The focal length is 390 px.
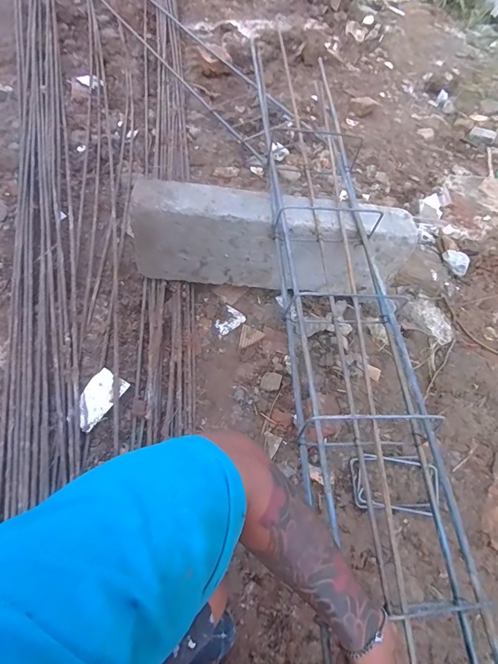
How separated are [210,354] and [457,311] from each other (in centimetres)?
64.3

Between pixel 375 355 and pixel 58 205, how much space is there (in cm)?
87.4

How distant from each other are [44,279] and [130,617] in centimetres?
85.4

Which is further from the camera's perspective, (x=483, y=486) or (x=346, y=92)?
(x=346, y=92)

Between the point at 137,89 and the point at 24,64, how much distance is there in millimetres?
378

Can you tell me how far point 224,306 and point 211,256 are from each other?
15.1 centimetres

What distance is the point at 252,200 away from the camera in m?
0.823

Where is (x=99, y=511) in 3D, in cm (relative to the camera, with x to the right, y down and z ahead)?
(-7.9, 9.5, 20.7)

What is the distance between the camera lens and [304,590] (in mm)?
339

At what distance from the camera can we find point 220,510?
0.859 ft

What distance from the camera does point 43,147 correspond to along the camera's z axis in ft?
3.727

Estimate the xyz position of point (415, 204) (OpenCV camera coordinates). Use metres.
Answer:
(0.534, -0.409, 1.259)

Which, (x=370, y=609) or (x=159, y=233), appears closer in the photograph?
(x=370, y=609)

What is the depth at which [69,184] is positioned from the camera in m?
1.075

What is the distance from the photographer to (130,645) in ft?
0.593

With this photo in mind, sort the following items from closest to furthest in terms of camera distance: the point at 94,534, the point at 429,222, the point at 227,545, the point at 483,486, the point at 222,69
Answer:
the point at 94,534, the point at 227,545, the point at 483,486, the point at 429,222, the point at 222,69

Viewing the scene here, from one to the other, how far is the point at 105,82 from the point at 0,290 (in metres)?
0.925

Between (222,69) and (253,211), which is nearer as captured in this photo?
(253,211)

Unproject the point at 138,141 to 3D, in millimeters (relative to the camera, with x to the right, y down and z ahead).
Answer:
(-344, -593, 1225)

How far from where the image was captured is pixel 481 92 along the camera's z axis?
68.48 inches

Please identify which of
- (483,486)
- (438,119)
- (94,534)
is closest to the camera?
(94,534)

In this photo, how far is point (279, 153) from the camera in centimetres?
125.3

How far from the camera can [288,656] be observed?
2.053 ft
